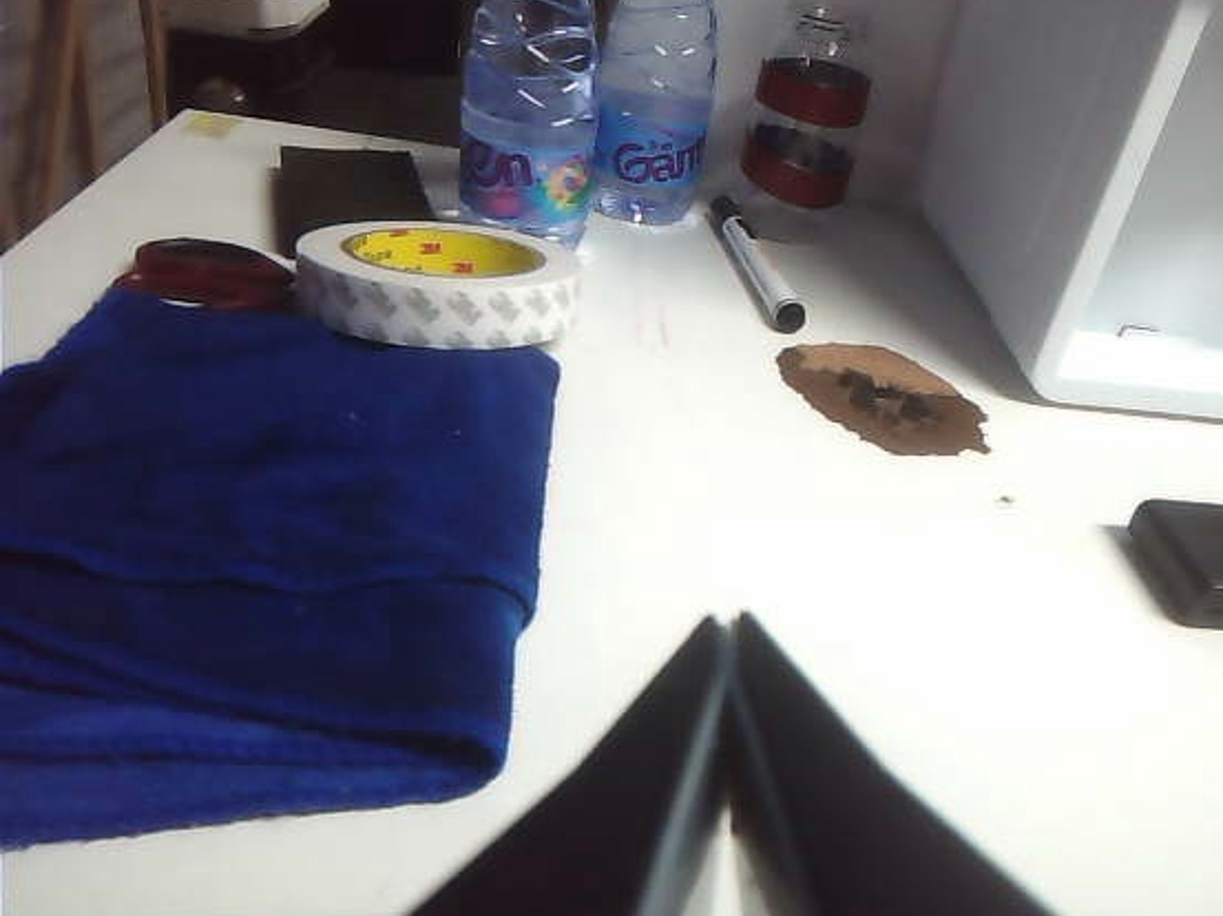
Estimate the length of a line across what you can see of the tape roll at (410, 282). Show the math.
True span ≈ 10.8 cm
Edge pixels: (298, 279), (576, 290)
Apparent span = √((576 - 298)² + (290 - 279)²) = 278 px
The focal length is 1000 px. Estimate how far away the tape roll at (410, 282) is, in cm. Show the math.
Depth = focal length · true span / apparent span = 1000 · 10.8 / 278 = 38.8 cm
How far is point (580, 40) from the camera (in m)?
0.475
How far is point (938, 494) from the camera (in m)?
0.403
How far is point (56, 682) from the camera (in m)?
0.230
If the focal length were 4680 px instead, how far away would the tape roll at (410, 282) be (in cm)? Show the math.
Depth = focal length · true span / apparent span = 4680 · 10.8 / 278 = 181.8 cm
